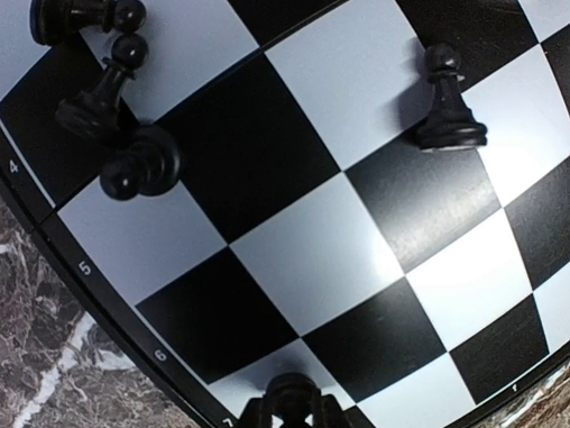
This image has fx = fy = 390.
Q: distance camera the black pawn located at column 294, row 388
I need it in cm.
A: 9.6 cm.
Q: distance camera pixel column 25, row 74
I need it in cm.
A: 7.6 cm.
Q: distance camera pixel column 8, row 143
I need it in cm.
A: 8.0 cm.
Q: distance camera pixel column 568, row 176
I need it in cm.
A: 8.8 cm.
